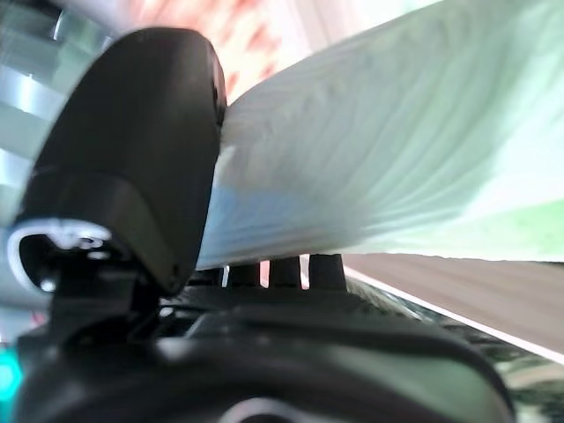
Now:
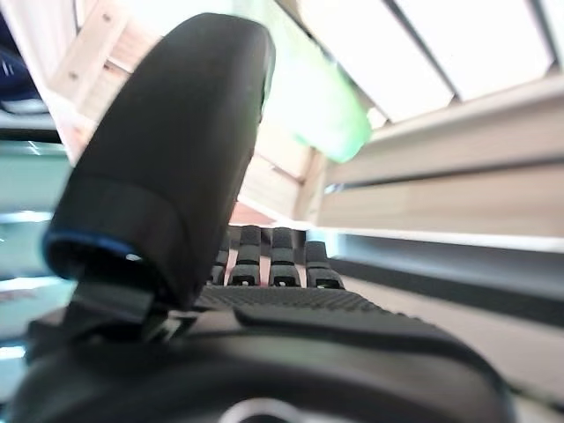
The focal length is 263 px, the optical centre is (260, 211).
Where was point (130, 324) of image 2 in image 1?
on the gripper
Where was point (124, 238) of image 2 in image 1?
on the gripper
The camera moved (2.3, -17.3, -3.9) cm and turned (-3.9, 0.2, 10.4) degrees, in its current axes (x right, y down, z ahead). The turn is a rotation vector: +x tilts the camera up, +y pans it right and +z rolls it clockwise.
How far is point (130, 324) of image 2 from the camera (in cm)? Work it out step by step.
In image 1: it moves with the camera, so can't triangulate
Depth ≈ 5.2 cm
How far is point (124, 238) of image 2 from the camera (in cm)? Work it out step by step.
In image 1: it moves with the camera, so can't triangulate
Depth ≈ 5.1 cm
